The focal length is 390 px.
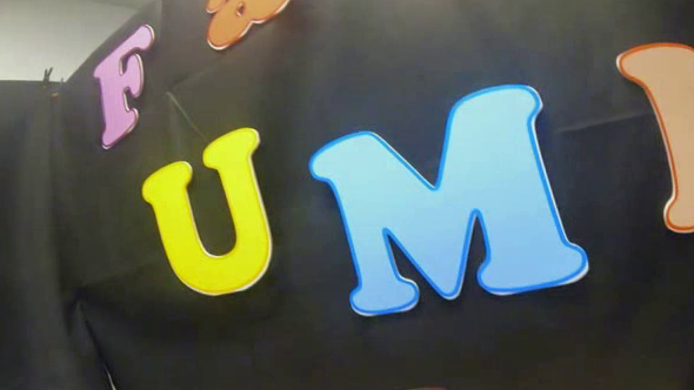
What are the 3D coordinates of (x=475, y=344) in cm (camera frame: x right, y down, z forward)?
(18.3, 23.6, 47.2)

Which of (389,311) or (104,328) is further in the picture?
(104,328)

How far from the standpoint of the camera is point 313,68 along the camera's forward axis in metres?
0.59

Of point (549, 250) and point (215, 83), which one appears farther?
point (215, 83)

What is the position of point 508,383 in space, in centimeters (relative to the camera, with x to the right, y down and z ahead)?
(23.9, 30.6, 45.2)

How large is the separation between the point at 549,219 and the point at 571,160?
0.305 feet

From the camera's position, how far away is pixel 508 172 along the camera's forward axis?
45.5cm

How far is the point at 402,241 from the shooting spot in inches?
20.22

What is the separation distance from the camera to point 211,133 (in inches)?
26.23

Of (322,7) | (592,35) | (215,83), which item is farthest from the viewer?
(215,83)

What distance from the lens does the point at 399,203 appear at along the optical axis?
20.36 inches

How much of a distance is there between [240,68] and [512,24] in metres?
0.47

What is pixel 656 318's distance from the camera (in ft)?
1.22

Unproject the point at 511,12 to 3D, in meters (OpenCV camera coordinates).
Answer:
(0.228, -0.319, 0.460)

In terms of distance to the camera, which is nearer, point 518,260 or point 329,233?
point 518,260

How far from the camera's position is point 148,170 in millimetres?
710

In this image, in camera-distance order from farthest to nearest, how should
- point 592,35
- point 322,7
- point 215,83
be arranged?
point 215,83 → point 322,7 → point 592,35

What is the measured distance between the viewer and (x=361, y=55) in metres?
0.55

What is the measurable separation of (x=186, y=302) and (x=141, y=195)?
0.881 feet

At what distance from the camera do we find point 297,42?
60.6cm

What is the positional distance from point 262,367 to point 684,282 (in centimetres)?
71.5

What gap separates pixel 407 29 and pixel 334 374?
2.084 feet

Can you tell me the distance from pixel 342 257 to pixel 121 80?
73.2 cm
